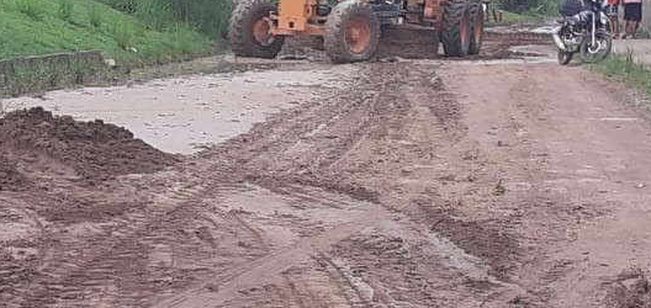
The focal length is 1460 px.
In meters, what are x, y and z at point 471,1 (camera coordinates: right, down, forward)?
(2.80, -2.92, 27.98)

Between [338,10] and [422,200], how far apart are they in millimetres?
14382

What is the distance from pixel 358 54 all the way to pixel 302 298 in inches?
704

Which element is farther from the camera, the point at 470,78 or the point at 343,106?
the point at 470,78

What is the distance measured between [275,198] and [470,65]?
14586mm

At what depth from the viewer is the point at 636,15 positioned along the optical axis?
37.2 metres

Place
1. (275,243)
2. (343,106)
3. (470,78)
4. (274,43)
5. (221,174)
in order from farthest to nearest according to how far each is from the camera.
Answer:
(274,43) > (470,78) > (343,106) > (221,174) > (275,243)

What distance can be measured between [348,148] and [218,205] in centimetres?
359

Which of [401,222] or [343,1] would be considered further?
[343,1]

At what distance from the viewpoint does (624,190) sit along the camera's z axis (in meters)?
11.3

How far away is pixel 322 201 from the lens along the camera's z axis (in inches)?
409

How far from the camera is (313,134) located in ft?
47.2

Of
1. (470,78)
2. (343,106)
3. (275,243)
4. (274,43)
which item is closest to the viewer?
(275,243)

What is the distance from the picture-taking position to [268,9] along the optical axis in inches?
1034

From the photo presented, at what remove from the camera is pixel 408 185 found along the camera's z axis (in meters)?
11.3

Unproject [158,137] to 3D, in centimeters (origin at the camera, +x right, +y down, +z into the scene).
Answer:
(-157, -16, 1363)

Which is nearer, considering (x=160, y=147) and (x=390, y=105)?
(x=160, y=147)

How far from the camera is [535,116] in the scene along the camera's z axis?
54.5ft

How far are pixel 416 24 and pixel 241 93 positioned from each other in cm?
927

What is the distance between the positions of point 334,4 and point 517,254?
1752cm

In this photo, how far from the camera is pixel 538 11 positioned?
196ft

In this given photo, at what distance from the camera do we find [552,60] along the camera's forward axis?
2721cm

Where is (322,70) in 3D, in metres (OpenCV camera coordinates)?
(-0.05, -1.34, 23.46)
